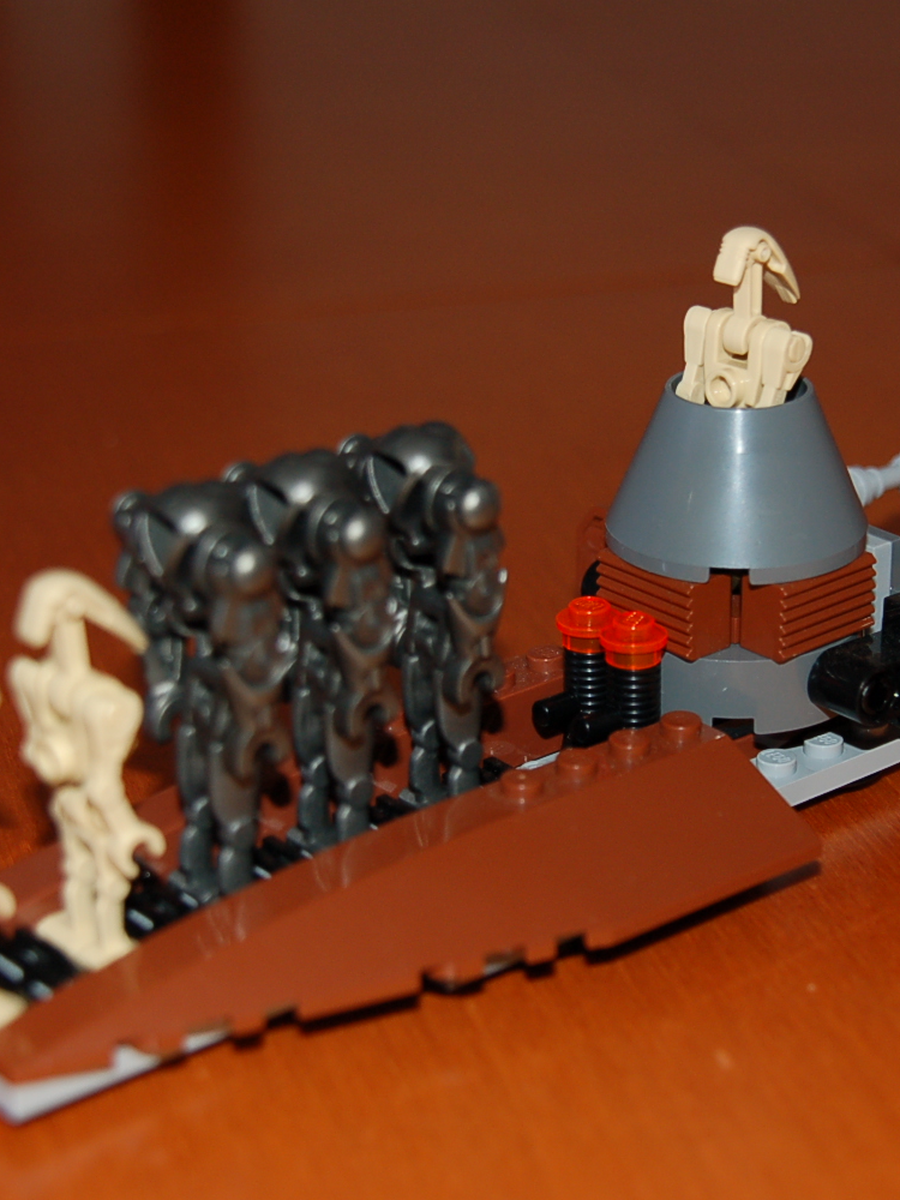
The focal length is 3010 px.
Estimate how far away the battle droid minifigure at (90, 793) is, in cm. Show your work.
Opposite edges: (66, 570), (105, 965)
Physical span ~ 4.1 cm
Span in pixels = sqrt((105 - 66)**2 + (965 - 570)**2) = 397 px
Distance = focal length * physical span / span in pixels = 3010 * 4.1 / 397 = 31.1 cm
